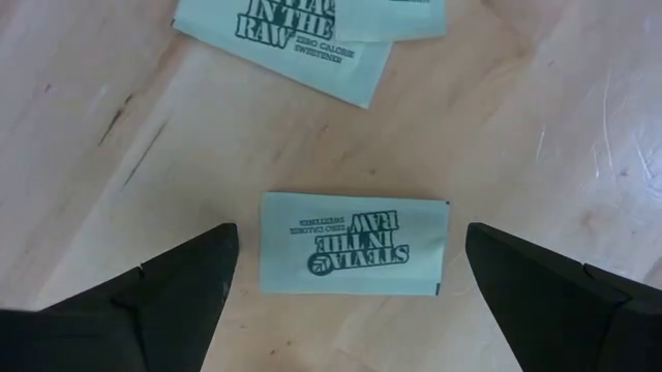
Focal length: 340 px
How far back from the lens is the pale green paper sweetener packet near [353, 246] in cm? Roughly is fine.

11 centimetres.

